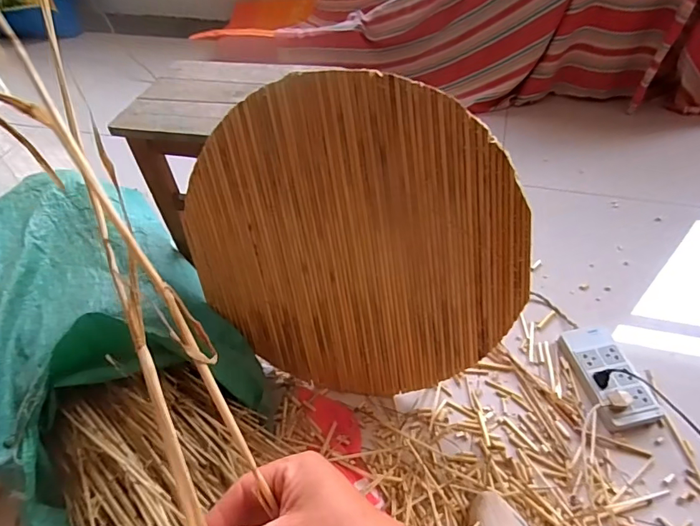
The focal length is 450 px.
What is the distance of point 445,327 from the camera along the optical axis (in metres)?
0.782

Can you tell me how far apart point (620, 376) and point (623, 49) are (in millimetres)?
1048

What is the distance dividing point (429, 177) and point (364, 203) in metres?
0.107

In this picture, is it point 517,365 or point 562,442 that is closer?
point 562,442

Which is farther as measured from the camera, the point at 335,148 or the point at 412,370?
the point at 412,370

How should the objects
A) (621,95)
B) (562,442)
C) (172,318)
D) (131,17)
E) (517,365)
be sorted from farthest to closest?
1. (131,17)
2. (621,95)
3. (517,365)
4. (562,442)
5. (172,318)

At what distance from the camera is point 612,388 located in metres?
0.830

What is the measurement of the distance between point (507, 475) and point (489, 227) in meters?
0.432

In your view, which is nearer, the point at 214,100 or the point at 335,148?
the point at 335,148

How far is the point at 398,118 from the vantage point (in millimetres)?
632

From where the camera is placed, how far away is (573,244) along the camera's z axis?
1.088 meters

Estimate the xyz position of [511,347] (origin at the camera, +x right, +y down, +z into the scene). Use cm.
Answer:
(33.4, 17.5, 94.2)

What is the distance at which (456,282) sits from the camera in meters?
0.735

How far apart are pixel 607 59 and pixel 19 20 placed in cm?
258.2

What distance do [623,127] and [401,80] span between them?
128.8 cm

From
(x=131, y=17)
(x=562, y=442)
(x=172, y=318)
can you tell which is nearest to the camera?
(x=172, y=318)

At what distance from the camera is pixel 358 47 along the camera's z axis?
161.8cm

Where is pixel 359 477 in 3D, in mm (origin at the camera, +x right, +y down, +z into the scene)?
(15, 366, 777)

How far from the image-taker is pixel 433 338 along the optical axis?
31.41 inches

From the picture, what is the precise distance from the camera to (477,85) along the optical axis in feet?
5.125

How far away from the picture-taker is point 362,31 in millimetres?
1597

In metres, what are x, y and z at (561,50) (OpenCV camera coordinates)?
(0.657, -0.659, 1.414)

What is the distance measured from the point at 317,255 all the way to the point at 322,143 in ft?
0.624
